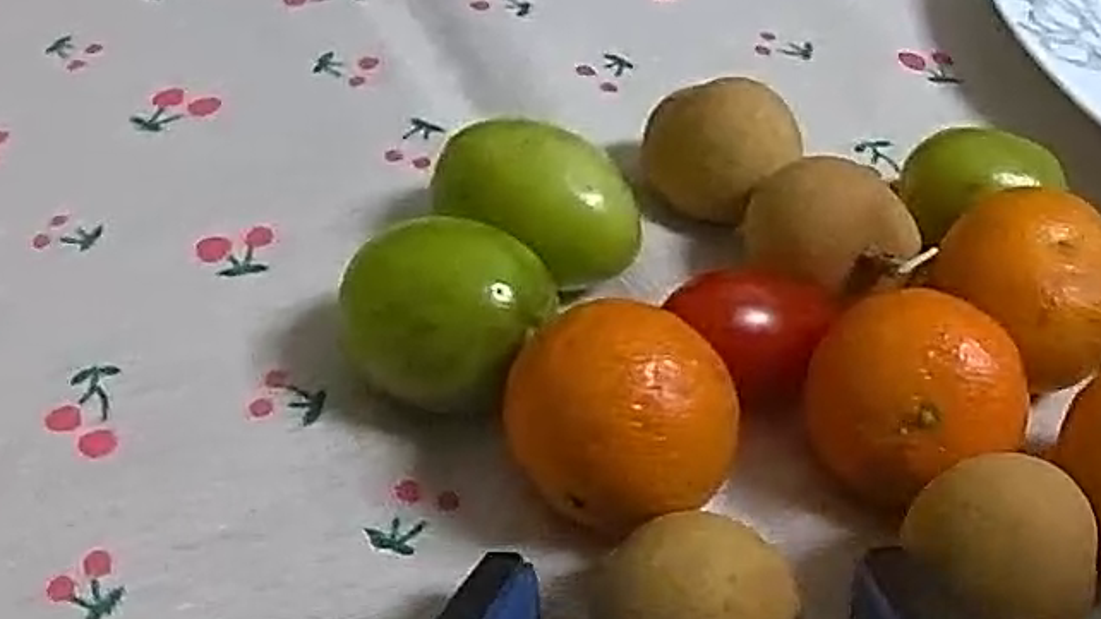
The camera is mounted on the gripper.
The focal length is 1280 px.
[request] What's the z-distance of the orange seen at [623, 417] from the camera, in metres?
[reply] Approximately 0.163 m.
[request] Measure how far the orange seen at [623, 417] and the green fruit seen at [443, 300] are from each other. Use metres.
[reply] Looks like 0.034 m.
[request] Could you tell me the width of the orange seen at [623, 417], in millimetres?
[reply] 31 mm, roughly.
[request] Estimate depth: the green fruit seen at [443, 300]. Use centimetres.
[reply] Somewhere near 17.8 cm.
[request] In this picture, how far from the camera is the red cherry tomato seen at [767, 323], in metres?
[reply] Somewhere near 0.190 m.
